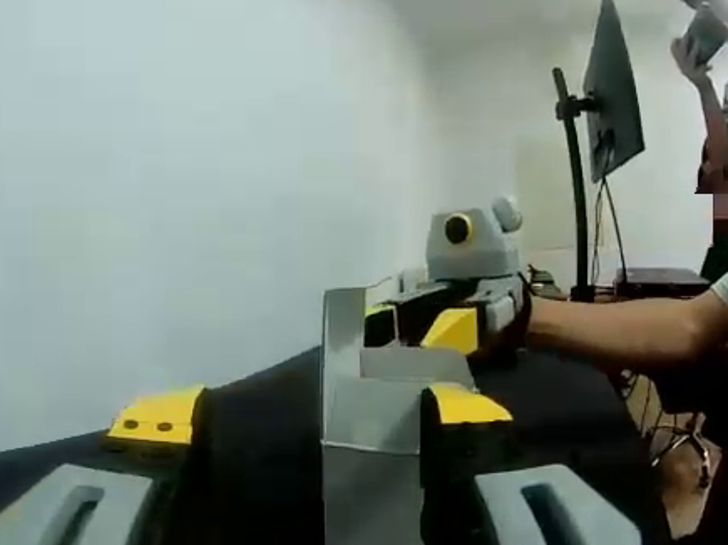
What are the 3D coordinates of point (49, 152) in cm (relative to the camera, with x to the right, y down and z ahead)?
(-41.6, -15.2, 31.8)

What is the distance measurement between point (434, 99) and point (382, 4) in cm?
83.1

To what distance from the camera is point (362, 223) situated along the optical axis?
1.163 metres

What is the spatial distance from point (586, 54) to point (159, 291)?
9.305 feet

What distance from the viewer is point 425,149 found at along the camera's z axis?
1.900 metres

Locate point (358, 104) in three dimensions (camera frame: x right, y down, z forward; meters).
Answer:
(-0.004, -0.597, 1.177)

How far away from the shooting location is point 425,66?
85.32 inches

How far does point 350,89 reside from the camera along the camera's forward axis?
1.130 metres

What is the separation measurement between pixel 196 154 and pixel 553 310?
60.3 centimetres

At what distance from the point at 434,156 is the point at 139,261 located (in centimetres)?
189.4

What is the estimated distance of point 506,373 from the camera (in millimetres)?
624

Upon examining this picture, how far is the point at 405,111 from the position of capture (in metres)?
1.647

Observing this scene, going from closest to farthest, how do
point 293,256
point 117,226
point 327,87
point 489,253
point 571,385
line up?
1. point 489,253
2. point 117,226
3. point 571,385
4. point 293,256
5. point 327,87

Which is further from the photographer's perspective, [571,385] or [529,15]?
[529,15]

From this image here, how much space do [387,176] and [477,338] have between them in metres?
1.222

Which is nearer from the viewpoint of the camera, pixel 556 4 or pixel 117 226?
pixel 117 226

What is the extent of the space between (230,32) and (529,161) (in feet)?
6.936

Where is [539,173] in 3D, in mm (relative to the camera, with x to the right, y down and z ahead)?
(1214, -627, 2146)

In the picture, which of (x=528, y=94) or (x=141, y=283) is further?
(x=528, y=94)

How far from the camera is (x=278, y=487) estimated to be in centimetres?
32.6

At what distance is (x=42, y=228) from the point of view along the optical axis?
0.321 metres

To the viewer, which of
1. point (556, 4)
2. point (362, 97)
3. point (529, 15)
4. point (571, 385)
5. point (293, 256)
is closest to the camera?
point (571, 385)

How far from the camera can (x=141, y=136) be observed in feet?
1.502
